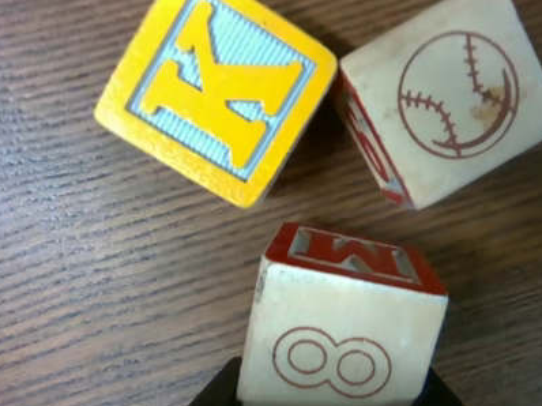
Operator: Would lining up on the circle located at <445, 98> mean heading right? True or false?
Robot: true
